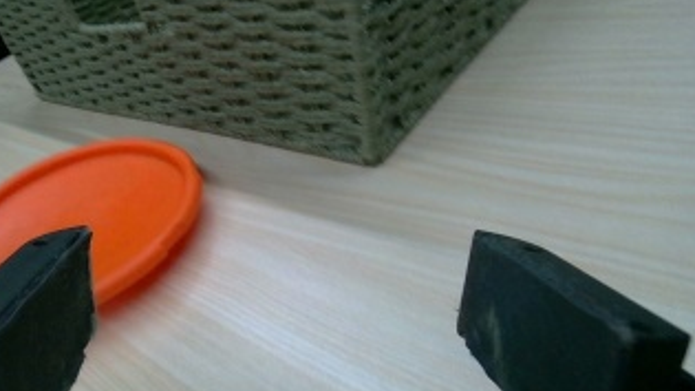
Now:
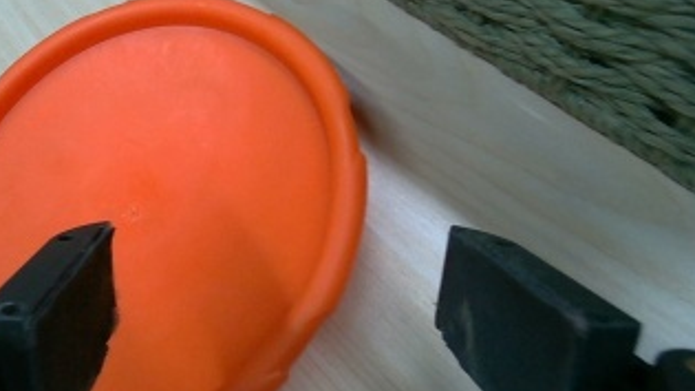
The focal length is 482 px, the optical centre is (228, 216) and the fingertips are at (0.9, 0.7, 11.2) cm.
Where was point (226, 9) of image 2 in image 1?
[128, 142]
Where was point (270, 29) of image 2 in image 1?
[151, 143]
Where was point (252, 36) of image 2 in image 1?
[143, 150]
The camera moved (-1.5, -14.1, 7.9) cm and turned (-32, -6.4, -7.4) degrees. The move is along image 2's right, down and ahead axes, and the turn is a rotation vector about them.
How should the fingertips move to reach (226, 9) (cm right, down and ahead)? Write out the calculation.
Match in image 1: (128, 142)
Lens distortion: small
Without the rotation = (128, 142) rotated by (32, 6.4, 7.4) degrees = (197, -208)
Disparity in y = -208 − 9 = -217 px
Pixels from centre = -208 − 216 = -424 px
Depth = (focal length × move down − pixels from centre × move ahead) / disparity = (482 × (-14.1) − (-424) × 7.9) / (-217) = (-6796.2 − (-3349.6)) / (-217) = -3446.6 / (-217) = 15.9 cm
Right of the camera = (x − centre x) × depth / focal length = (226 − 228) × 15.9 / 482 = -0.1 cm
Down from the camera = (y − centre y) × depth / focal length = (9 − 216) × 15.9 / 482 = -6.8 cm
Offset = (right, down, depth) − fingertips = (-0.1, -6.8, 15.9) − (0.9, 0.7, 11.2) = (-1.0, -7.5, 4.7) cm
Would the fingertips close on that exact spot? no
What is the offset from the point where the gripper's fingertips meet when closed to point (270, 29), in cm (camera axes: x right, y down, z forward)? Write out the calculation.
Match in image 1: (151, 143)
Lens distortion: small
Without the rotation = (151, 143) rotated by (32, 6.4, 7.4) degrees = (226, -203)
Disparity in y = -203 − 29 = -232 px
Pixels from centre = -203 − 216 = -419 px
Depth = (focal length × move down − pixels from centre × move ahead) / disparity = (482 × (-14.1) − (-419) × 7.9) / (-232) = (-6796.2 − (-3310.1)) / (-232) = -3486.1 / (-232) = 15.0 cm
Right of the camera = (x − centre x) × depth / focal length = (270 − 228) × 15.0 / 482 = 1.3 cm
Down from the camera = (y − centre y) × depth / focal length = (29 − 216) × 15.0 / 482 = -5.8 cm
Offset = (right, down, depth) − fingertips = (1.3, -5.8, 15.0) − (0.9, 0.7, 11.2) = (0.4, -6.5, 3.8) cm
Would the fingertips close on that exact spot? no
